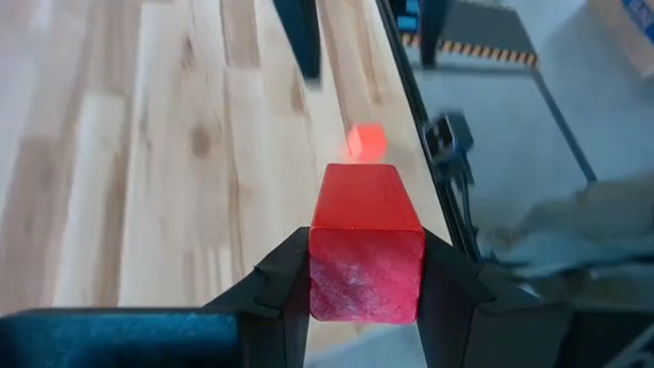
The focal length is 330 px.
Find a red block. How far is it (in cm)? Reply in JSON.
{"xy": [366, 235], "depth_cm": 8.6}
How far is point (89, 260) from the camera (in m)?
0.270
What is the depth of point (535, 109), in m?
1.813
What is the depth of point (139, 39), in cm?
36.8
